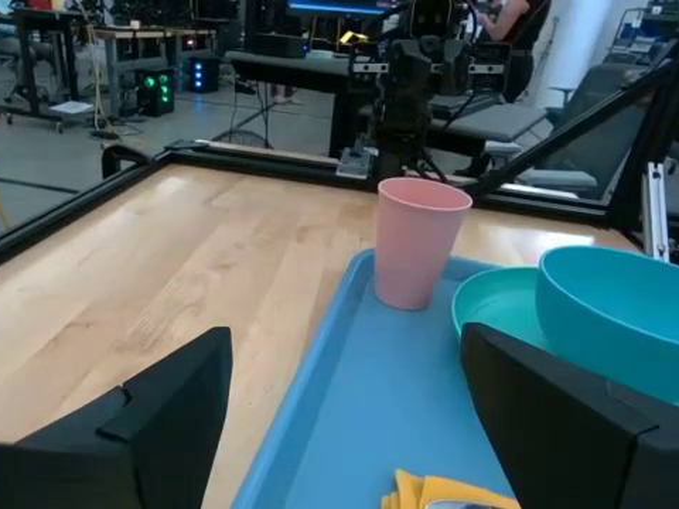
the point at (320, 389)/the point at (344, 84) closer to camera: the point at (320, 389)
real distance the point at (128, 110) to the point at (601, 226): 371.5 centimeters
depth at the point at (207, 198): 63.1 centimeters
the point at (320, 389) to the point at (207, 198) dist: 39.7 centimeters
